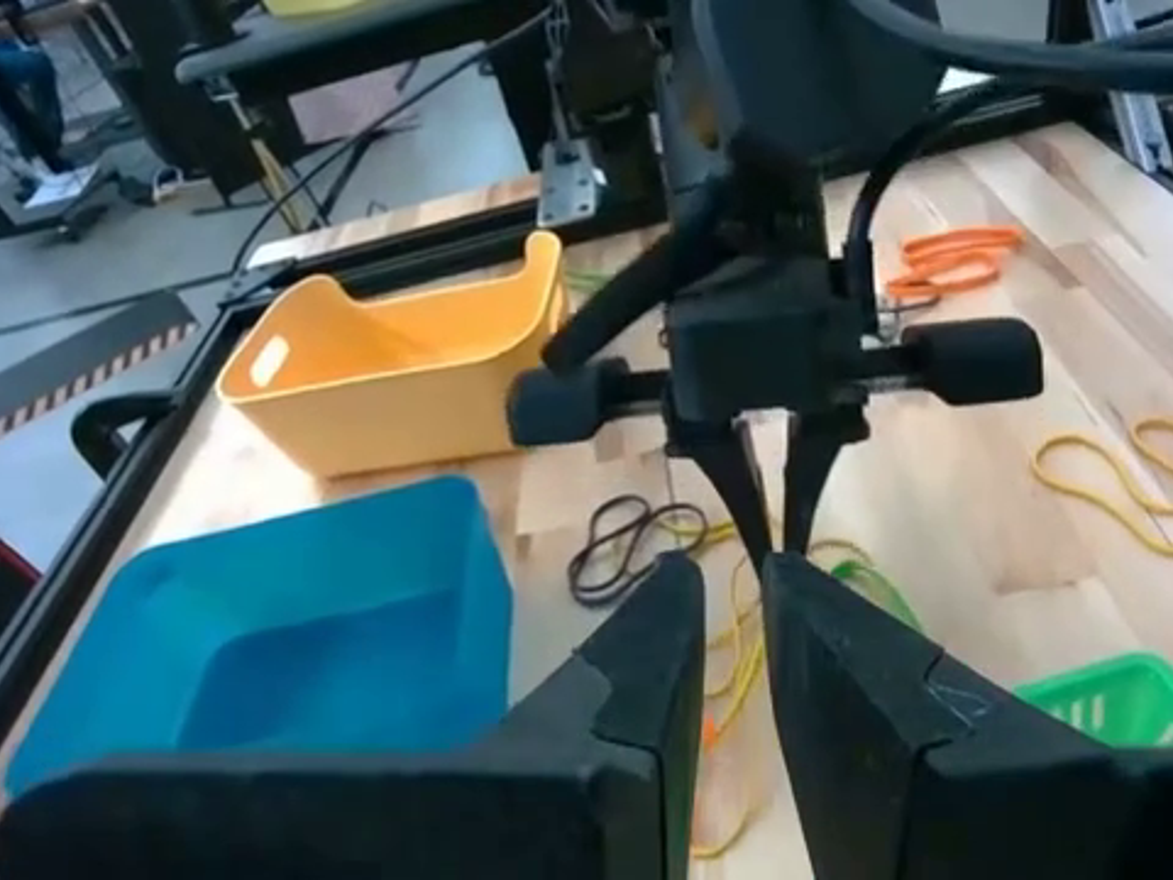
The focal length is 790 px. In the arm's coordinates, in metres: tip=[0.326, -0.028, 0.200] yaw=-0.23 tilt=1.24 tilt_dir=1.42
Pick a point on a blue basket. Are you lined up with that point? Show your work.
Blue basket: pixel (299, 634)
Going straight down, the gripper lands: below the picture
Gap right in the picture ≈ -0.249 m
Gap up in the picture ≈ 0.181 m
Picture right, in the arm's axes = (cos(yaw), sin(yaw)) = (cos(-0.23), sin(-0.23)) = (0.974, -0.228)
Picture up, in the arm's axes = (-sin(yaw), cos(yaw)) = (0.228, 0.974)
Move = gap right × picture right + gap up × picture up = -0.249 × (0.974, -0.228) + 0.181 × (0.228, 0.974) = (-0.201, 0.233) m
Goal = tip + move = (0.326, -0.028) + (-0.201, 0.233) = (0.125, 0.205) m
Distance to move = √((-0.201)² + 0.233²) = 0.308 m
Lined up (within 0.02 m)? 0.308 ≥ 0.02, so no
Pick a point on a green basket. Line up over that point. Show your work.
Green basket: pixel (1125, 697)
Going straight down, the gripper lands: below the picture
Gap right in the picture ≈ 0.102 m
Gap up in the picture ≈ 0.068 m
Picture right, in the arm's axes = (cos(yaw), sin(yaw)) = (cos(-0.23), sin(-0.23)) = (0.974, -0.228)
Picture up, in the arm's axes = (-sin(yaw), cos(yaw)) = (0.228, 0.974)
Move = gap right × picture right + gap up × picture up = 0.102 × (0.974, -0.228) + 0.068 × (0.228, 0.974) = (0.115, 0.043) m
Goal = tip + move = (0.326, -0.028) + (0.115, 0.043) = (0.441, 0.015) m
Distance to move = √(0.115² + 0.043²) = 0.123 m
Lined up to begin with (within 0.02 m)? 0.123 ≥ 0.02, so no
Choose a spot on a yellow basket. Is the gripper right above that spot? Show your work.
Yellow basket: pixel (370, 380)
Going straight down, the gripper lands: below the picture
Gap right in the picture ≈ -0.200 m
Gap up in the picture ≈ 0.281 m
Picture right, in the arm's axes = (cos(yaw), sin(yaw)) = (cos(-0.23), sin(-0.23)) = (0.974, -0.228)
Picture up, in the arm's axes = (-sin(yaw), cos(yaw)) = (0.228, 0.974)
Move = gap right × picture right + gap up × picture up = -0.200 × (0.974, -0.228) + 0.281 × (0.228, 0.974) = (-0.131, 0.319) m
Goal = tip + move = (0.326, -0.028) + (-0.131, 0.319) = (0.195, 0.291) m
Distance to move = √((-0.131)² + 0.319²) = 0.345 m
Lined up (within 0.02 m)? 0.345 ≥ 0.02, so no
